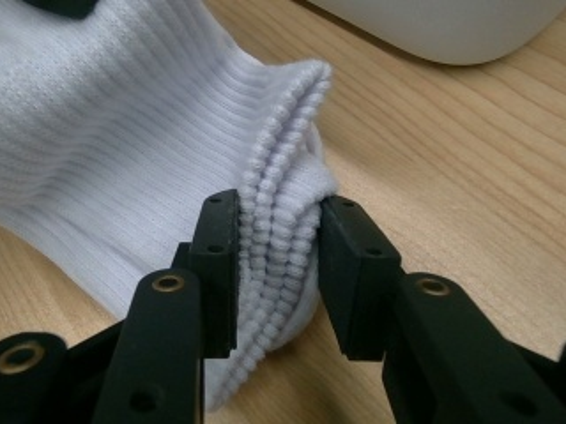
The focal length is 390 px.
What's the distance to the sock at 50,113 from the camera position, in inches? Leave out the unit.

3.9

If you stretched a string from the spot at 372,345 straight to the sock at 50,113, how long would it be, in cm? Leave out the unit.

9.9

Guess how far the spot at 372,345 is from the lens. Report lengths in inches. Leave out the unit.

3.0

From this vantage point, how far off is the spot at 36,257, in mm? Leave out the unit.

123

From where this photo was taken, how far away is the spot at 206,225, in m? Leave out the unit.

0.079

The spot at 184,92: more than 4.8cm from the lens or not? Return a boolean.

true

